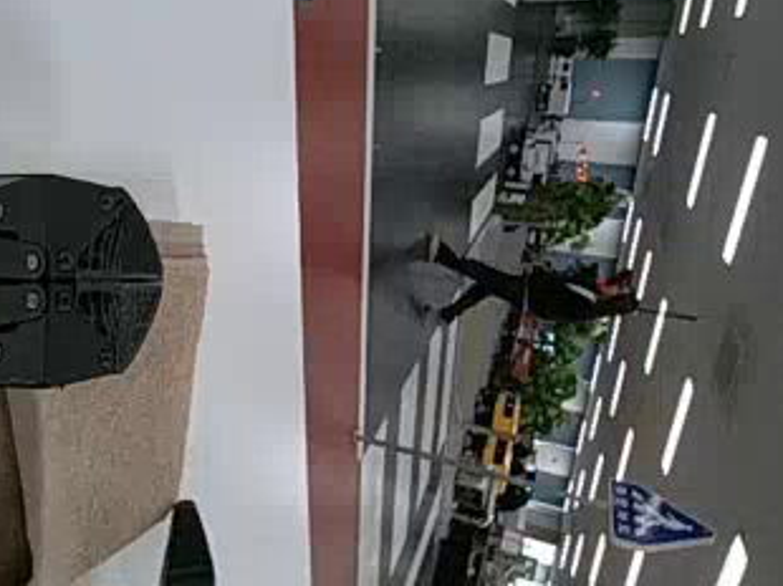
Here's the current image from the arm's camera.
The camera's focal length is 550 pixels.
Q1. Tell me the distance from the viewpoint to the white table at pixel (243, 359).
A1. 47 cm.

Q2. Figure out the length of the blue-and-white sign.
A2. 51 cm.

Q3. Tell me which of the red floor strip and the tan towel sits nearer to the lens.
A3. The tan towel.

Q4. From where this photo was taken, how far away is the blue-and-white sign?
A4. 286 cm.

